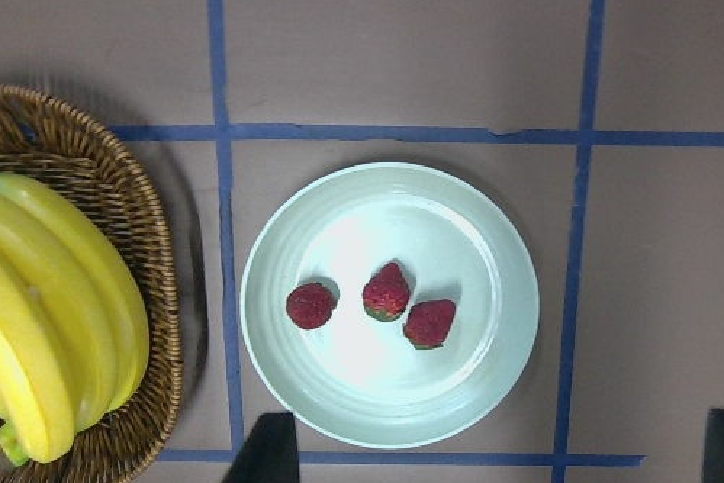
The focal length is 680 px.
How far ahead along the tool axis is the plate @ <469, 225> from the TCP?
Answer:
Roughly 11.6 inches.
